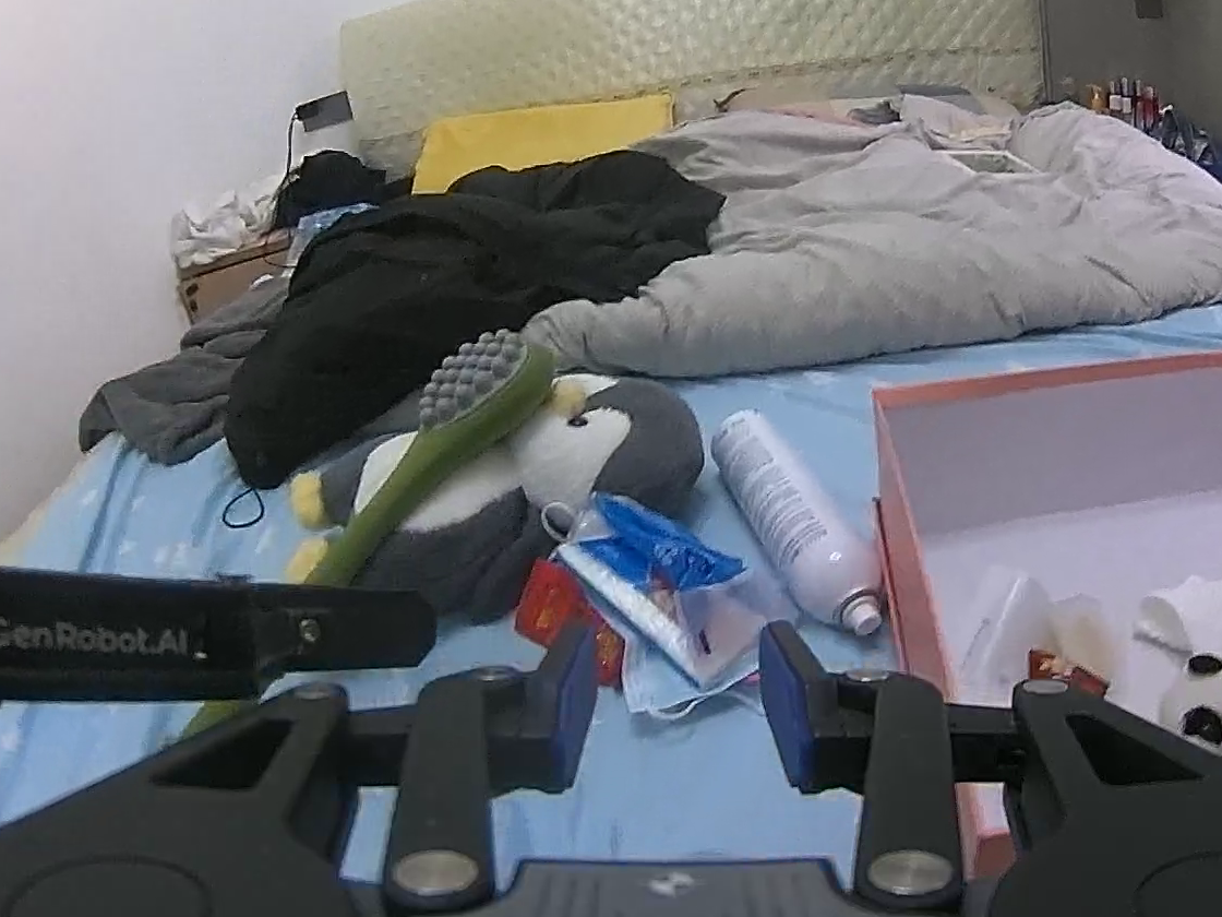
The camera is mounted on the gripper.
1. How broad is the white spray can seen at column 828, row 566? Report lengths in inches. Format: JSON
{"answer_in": 2.2}
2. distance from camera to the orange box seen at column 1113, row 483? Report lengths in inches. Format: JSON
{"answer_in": 20.9}
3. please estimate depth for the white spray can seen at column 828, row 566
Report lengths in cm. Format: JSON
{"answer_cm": 48.7}
